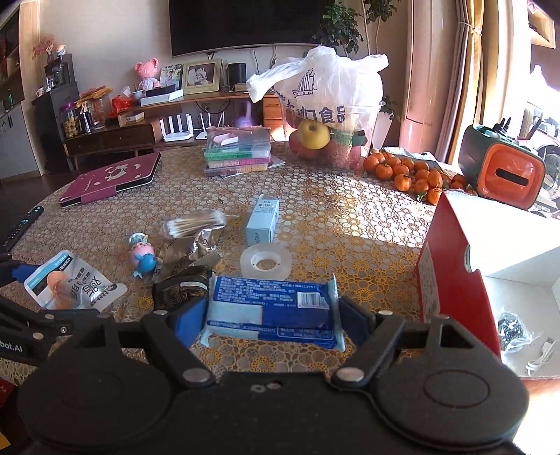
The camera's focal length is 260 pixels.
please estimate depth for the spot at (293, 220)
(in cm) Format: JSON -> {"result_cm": 38.1}
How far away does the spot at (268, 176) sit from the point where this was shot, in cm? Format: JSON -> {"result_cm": 49.5}
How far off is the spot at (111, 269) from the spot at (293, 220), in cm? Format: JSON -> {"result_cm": 27.1}
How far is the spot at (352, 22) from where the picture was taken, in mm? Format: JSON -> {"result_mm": 1126}
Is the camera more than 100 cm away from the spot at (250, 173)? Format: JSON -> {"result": false}
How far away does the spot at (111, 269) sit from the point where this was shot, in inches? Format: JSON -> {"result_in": 12.0}
